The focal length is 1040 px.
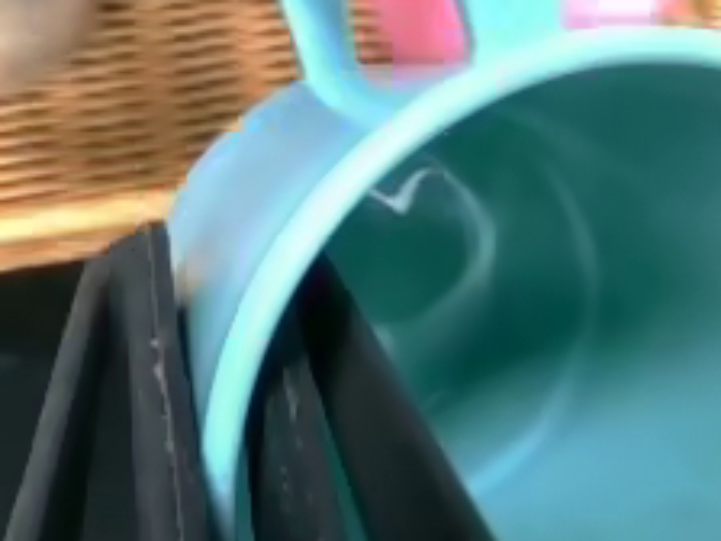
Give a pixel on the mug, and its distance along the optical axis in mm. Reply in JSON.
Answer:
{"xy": [716, 429], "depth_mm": 154}

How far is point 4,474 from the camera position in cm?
29.4

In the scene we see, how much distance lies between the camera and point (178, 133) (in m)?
0.317

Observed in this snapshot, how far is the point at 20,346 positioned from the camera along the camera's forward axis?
301 mm

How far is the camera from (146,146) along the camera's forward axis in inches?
12.35

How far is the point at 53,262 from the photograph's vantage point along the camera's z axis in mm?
306

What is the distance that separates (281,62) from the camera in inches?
12.95

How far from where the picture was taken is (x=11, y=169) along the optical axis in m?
0.303

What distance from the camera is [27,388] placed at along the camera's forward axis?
0.299 metres
